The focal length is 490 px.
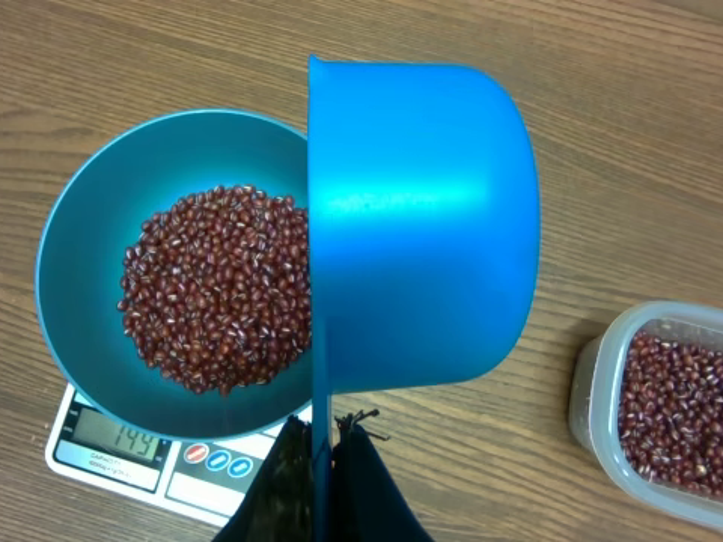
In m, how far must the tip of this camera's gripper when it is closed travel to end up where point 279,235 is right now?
0.209

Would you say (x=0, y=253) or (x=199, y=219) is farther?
(x=0, y=253)

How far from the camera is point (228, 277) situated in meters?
0.276

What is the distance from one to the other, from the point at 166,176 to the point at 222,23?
0.165 metres

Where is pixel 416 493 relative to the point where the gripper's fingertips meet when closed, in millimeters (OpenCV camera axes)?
(41, 112, 229)

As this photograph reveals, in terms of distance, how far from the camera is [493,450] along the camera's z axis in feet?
1.099

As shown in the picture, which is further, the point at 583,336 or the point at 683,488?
the point at 583,336

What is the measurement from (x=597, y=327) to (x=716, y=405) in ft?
0.274

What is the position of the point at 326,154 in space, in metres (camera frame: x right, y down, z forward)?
(-0.006, -0.020, 0.085)

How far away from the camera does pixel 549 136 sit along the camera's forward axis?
38.5cm

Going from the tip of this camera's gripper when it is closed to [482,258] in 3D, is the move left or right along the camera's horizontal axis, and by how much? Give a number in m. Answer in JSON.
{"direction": "right", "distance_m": 0.027}

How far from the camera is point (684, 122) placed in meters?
0.402

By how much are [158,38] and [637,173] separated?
384mm

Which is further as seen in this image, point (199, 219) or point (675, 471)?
point (675, 471)

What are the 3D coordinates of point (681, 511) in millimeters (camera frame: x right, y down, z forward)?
(174, 131, 274)

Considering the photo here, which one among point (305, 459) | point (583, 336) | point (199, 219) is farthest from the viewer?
point (583, 336)

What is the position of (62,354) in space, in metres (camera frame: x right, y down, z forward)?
(-0.141, 0.039, 0.222)

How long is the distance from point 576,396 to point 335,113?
306 mm

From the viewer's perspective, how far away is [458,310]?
9.1 cm

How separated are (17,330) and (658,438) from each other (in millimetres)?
429

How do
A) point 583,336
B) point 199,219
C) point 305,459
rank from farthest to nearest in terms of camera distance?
1. point 583,336
2. point 199,219
3. point 305,459

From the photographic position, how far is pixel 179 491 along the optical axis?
0.293 meters

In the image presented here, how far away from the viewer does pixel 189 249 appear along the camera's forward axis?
0.929 ft

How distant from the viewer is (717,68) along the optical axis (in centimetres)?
41.5

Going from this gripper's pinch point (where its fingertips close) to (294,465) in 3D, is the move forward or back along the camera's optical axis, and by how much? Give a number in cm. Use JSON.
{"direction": "back", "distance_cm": 2.3}

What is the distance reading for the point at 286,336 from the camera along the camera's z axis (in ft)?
0.914
